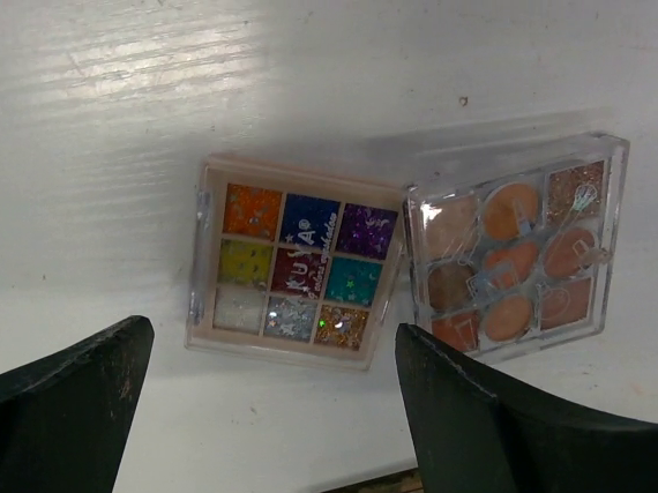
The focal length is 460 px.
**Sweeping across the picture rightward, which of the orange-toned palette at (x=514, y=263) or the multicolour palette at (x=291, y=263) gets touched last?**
the orange-toned palette

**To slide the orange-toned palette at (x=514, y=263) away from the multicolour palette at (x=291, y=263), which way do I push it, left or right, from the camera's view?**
right

